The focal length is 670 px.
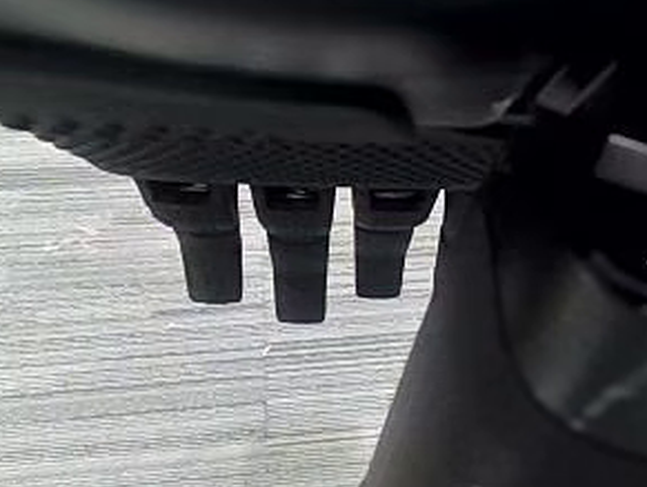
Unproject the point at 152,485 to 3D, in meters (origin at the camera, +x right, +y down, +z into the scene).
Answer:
(-0.145, 0.207, 0.566)

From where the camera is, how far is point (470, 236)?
0.08 metres

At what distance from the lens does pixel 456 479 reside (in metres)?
0.08

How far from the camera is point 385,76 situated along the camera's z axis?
0.206 feet

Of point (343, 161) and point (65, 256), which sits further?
point (65, 256)

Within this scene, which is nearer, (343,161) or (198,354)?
(343,161)

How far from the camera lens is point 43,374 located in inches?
24.88

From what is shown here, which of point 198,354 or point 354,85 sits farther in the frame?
point 198,354

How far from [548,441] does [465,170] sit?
32 millimetres

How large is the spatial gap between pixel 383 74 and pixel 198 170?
3.3 cm

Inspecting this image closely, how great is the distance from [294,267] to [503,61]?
4.97 inches

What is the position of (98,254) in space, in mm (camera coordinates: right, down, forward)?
(-230, 13, 711)

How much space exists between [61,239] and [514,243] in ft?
2.35

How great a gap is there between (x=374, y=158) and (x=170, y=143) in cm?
2.3

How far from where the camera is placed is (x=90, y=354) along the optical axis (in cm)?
64.1

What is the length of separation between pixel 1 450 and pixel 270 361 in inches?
9.54

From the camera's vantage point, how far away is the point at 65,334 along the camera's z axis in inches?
25.84

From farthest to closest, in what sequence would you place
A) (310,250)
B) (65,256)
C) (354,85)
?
(65,256) > (310,250) > (354,85)

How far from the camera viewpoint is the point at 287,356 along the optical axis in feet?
2.07

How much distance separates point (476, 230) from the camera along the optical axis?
75 mm

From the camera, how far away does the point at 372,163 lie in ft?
0.26

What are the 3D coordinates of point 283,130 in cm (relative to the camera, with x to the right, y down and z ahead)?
(-0.4, -1.2, 7.3)

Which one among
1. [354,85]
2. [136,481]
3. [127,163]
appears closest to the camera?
[354,85]
